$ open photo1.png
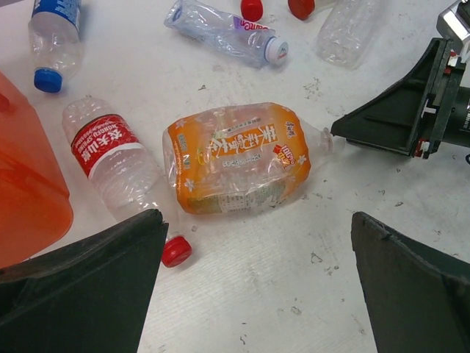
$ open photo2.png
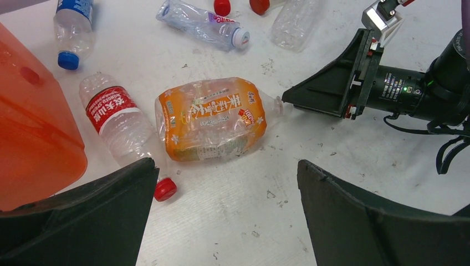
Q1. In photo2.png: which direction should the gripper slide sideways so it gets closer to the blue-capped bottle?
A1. left

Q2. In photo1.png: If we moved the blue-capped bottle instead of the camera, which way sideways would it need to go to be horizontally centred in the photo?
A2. right

